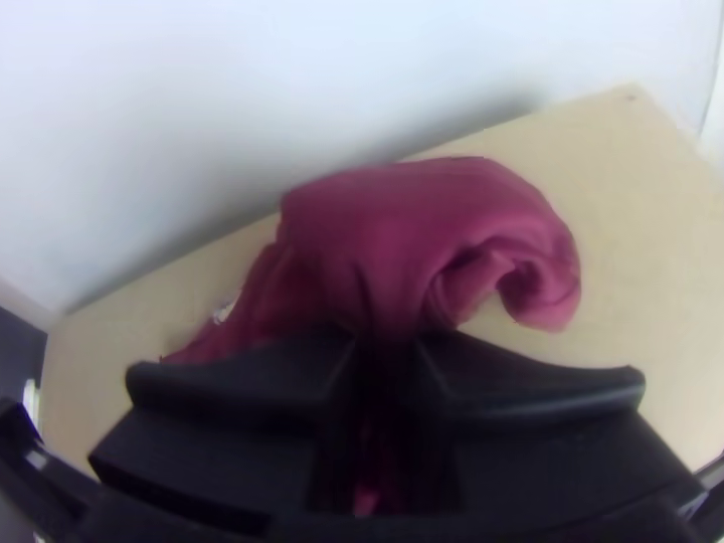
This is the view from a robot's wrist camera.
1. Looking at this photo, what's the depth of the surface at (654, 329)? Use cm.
About 13.4 centimeters.
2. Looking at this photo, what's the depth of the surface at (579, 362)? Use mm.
About 151 millimeters.
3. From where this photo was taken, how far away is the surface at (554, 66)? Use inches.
About 11.6 inches.
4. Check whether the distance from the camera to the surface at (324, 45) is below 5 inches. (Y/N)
N.
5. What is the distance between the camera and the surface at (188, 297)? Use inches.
About 13.0 inches.
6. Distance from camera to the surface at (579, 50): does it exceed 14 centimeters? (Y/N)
Y.
